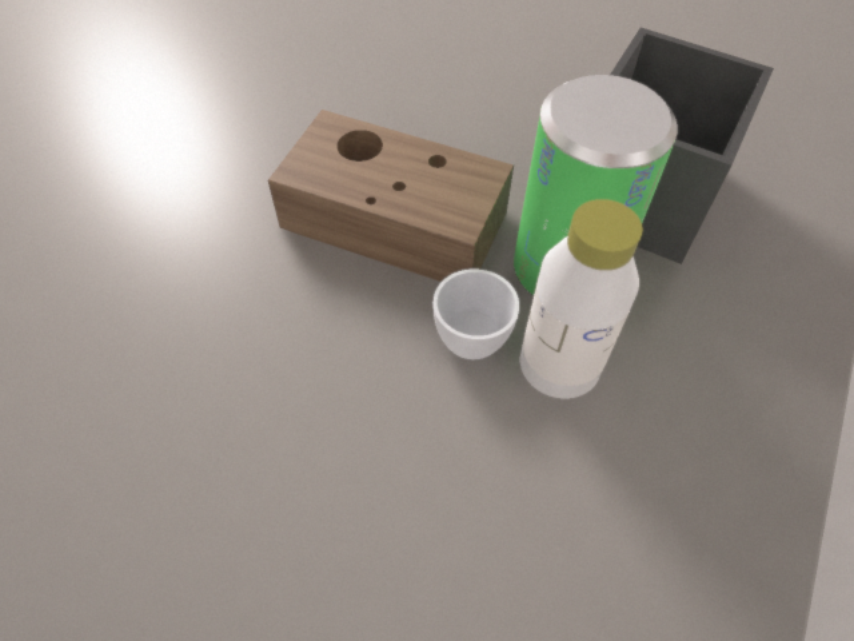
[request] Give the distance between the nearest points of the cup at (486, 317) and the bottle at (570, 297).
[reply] roughly 6 mm
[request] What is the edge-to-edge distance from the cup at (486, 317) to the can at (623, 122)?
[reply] roughly 22 mm
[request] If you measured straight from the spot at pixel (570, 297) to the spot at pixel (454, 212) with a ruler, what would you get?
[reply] roughly 113 mm
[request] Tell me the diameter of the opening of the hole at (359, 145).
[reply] roughly 29 mm
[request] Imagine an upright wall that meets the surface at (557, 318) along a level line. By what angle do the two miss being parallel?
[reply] roughly 1 deg
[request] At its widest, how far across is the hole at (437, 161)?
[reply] roughly 12 mm
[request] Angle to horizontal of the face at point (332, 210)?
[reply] roughly 90 deg
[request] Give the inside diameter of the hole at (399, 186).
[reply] roughly 8 mm
